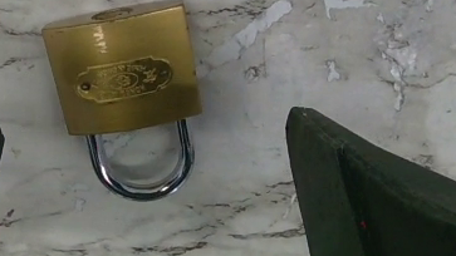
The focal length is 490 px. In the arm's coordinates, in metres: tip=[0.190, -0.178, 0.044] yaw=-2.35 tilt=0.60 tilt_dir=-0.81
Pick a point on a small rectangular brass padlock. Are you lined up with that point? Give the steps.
Small rectangular brass padlock: pixel (121, 63)
Spot straight below the gripper: (143, 99)
Error right in the picture ~ -0.008 m
Error up in the picture ~ 0.012 m
Picture right, in the arm's axes = (cos(yaw), sin(yaw)) = (cos(-2.35), sin(-2.35)) = (-0.703, -0.711)
Picture up, in the arm's axes = (-sin(yaw), cos(yaw)) = (0.711, -0.703)
Move = error right * picture right + error up * picture up = -0.008 * (-0.703, -0.711) + 0.012 * (0.711, -0.703) = (0.014, -0.003) m
Target = tip + move = (0.190, -0.178) + (0.014, -0.003) = (0.204, -0.181) m
Distance to move = sqrt(0.014**2 + (-0.003)**2) = 0.014 m
Lined up (within 0.02 m)? 0.014 < 0.02, so yes
